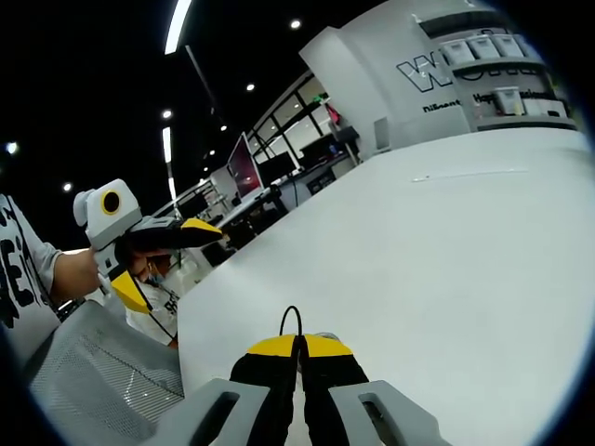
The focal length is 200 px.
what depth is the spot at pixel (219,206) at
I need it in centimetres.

446.5 centimetres

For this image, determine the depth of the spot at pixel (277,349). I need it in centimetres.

8.1 centimetres

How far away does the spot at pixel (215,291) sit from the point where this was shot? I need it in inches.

16.2 inches

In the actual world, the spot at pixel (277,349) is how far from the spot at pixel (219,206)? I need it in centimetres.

485.8 centimetres

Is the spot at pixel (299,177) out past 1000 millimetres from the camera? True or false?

true

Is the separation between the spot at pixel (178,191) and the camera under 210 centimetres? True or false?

false

